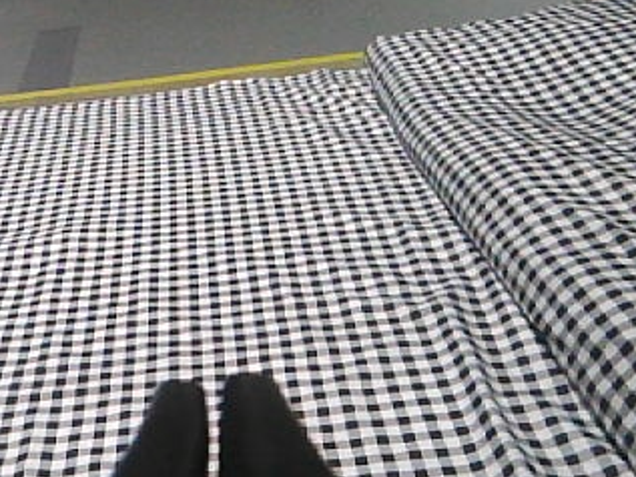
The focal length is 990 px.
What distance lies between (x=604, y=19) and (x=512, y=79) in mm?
188

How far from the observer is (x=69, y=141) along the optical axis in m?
1.377

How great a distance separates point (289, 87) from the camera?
4.901 feet

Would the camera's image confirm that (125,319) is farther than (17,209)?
No

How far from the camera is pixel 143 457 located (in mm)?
94

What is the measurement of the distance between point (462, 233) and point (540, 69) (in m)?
0.329

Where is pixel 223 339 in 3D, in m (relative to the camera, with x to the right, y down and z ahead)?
(-0.087, 0.094, 0.917)

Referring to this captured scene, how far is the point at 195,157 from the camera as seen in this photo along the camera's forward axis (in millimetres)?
1290

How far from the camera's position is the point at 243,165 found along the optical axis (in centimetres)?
125.8

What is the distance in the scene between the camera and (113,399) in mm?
848

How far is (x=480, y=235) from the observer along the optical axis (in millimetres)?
1013

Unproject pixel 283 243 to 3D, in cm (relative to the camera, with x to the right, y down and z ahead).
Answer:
(-3.7, 0.6, 106.8)

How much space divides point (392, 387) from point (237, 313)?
18.6 centimetres

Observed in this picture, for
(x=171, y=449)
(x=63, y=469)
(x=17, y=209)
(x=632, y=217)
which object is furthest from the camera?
(x=17, y=209)

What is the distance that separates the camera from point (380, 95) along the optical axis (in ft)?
4.601

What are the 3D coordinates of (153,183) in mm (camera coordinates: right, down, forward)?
(-206, -68, 1230)

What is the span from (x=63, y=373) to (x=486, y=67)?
714 millimetres

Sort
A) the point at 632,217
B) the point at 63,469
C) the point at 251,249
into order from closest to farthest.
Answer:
the point at 63,469, the point at 632,217, the point at 251,249

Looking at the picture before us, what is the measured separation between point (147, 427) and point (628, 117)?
1098 mm

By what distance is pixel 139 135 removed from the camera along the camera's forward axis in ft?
4.499

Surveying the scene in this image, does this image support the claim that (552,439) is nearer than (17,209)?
Yes

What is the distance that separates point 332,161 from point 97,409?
516mm
